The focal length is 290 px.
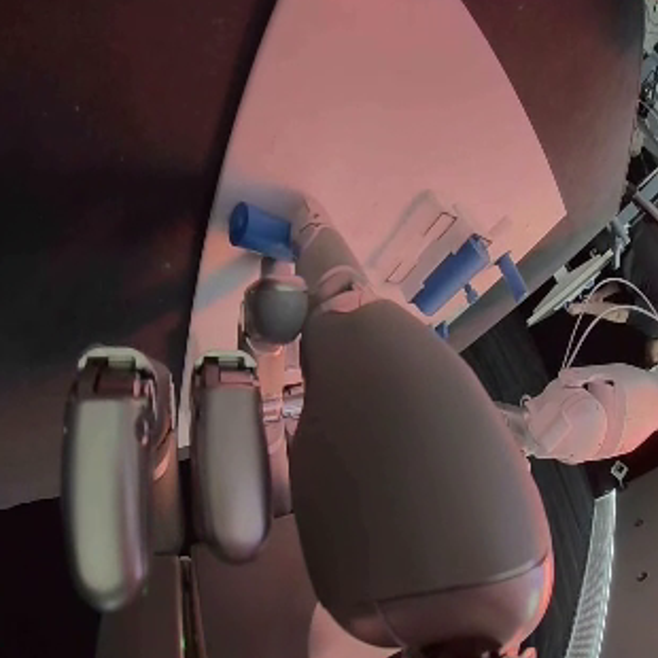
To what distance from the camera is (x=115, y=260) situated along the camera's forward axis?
0.095 m

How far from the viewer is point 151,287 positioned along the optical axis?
11.6 centimetres

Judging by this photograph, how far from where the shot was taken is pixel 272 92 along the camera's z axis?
7.7 centimetres

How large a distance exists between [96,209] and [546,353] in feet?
8.770

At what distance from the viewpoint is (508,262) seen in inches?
10.03

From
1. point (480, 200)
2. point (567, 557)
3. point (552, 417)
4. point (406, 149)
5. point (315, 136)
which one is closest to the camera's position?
point (315, 136)

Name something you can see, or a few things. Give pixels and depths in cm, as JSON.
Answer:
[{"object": "small blue peg", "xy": [260, 223], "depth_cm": 10.5}]

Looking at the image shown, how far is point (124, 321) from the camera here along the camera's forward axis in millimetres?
120

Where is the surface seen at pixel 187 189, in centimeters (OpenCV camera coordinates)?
(-5.1, -4.0, 9.2)

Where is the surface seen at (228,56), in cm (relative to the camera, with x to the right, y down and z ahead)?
(-2.9, -6.2, 6.5)

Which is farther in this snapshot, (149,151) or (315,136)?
(315,136)

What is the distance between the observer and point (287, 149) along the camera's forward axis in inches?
3.76

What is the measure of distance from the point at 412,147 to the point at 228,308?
114 millimetres

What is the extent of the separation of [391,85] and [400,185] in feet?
0.159

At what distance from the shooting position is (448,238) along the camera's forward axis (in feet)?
0.543

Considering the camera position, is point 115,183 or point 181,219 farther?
point 181,219

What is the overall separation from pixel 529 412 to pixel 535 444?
0.039 meters

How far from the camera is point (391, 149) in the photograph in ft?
0.378
